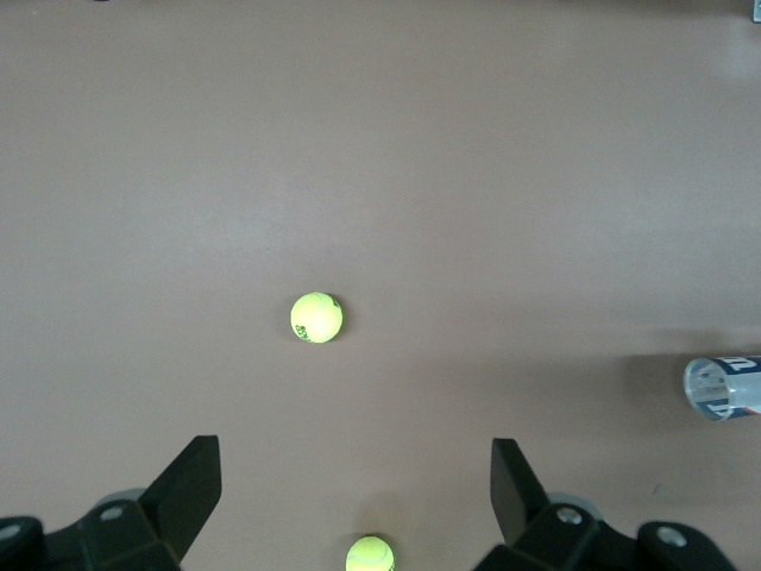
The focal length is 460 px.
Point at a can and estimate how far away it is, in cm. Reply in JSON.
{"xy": [723, 386], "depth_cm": 59.0}
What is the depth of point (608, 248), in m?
0.64
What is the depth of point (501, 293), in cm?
64.3
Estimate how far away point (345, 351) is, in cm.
65.4
